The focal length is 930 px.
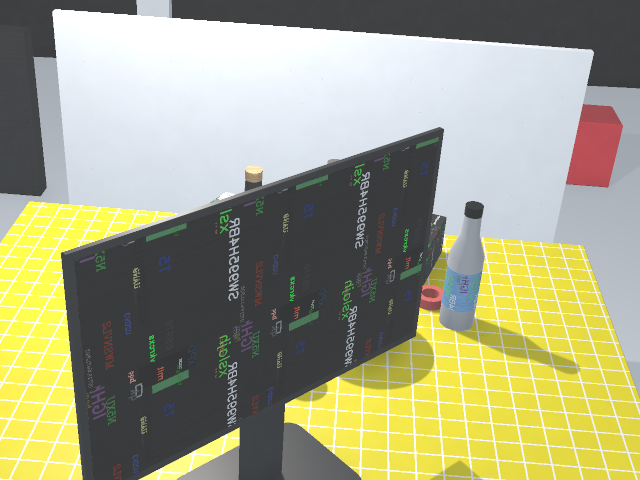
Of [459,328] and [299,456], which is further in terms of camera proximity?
[459,328]

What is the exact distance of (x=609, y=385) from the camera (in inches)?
59.06

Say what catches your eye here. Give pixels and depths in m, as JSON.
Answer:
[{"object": "bottle", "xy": [463, 272], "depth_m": 1.546}]

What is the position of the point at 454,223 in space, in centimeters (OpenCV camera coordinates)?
(31.9, -3.9, 220.0)

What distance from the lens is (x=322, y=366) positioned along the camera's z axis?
1218 mm

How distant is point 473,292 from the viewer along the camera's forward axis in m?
1.571

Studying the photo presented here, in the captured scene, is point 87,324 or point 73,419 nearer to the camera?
point 87,324

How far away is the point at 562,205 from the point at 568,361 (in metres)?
2.394

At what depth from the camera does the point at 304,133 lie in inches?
82.91

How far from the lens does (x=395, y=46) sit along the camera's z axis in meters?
1.991

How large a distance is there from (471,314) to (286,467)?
1.564 feet

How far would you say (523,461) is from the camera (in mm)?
1337

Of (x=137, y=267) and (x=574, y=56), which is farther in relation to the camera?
(x=574, y=56)

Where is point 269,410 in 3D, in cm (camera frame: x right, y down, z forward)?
(-6.4, 21.7, 118.2)

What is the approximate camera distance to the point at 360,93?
205.0 cm

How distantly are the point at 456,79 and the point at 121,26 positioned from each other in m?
0.735

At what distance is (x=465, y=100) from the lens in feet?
6.705

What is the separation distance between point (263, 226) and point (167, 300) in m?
0.136
